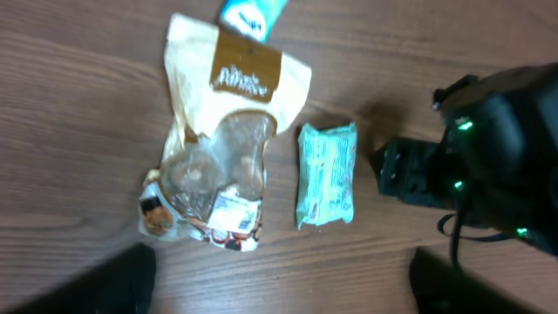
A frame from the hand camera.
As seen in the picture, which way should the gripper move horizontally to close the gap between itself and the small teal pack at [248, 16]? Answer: Left
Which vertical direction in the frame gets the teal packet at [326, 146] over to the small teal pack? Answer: Up
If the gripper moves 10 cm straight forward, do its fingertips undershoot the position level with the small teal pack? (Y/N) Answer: Y
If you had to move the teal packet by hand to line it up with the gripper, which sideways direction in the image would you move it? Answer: Left
